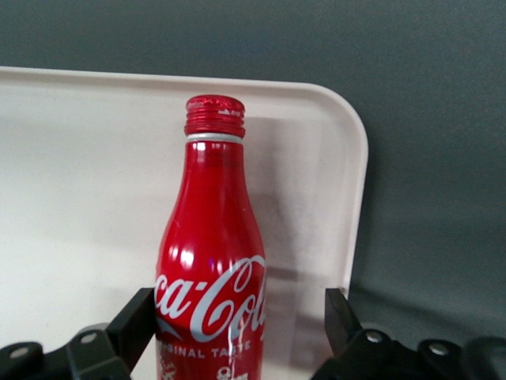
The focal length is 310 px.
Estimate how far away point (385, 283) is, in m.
0.16
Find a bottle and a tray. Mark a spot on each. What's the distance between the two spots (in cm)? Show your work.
Bottle: at (209, 289), depth ~ 12.3 cm
Tray: at (92, 142), depth ~ 19.8 cm
Offset in the image plane ~ 11.4 cm
Depth offset = 19.8 - 12.3 = 7.5 cm
Straight-line distance = sqrt(offset in the image plane**2 + depth offset**2) = sqrt(11.4**2 + 7.5**2) = 13.6 cm
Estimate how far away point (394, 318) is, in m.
0.16
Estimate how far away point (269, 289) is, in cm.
17.3
